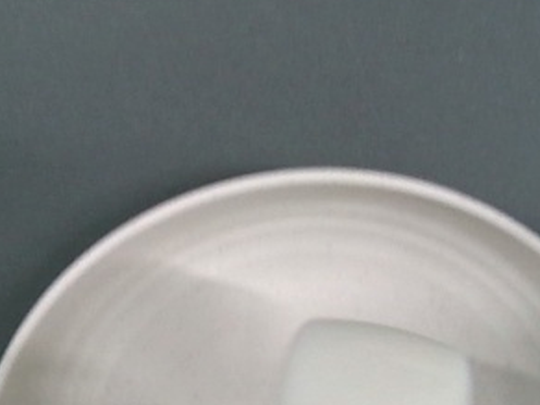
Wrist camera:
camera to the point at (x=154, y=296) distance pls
About 8.4 in
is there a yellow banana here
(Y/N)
N
